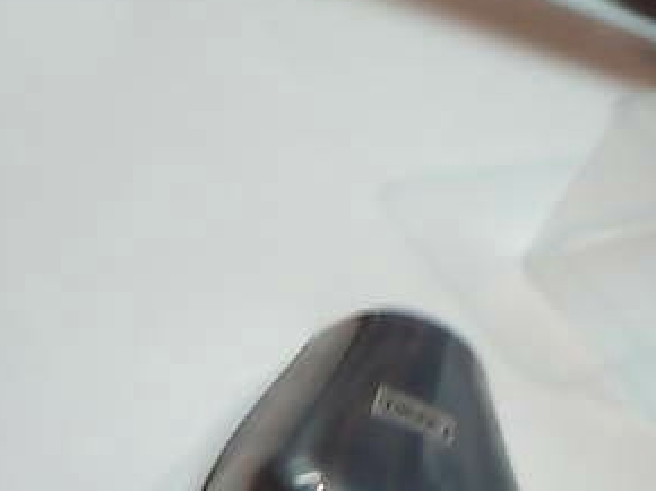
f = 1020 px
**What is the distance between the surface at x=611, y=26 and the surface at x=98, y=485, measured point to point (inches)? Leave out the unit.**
27.5

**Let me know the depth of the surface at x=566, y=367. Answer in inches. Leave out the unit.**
19.0

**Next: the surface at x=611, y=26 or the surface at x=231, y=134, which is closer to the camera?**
surface at x=231, y=134

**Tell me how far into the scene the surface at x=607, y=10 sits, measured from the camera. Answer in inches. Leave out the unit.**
35.9

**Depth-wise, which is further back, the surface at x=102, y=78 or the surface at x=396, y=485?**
surface at x=102, y=78

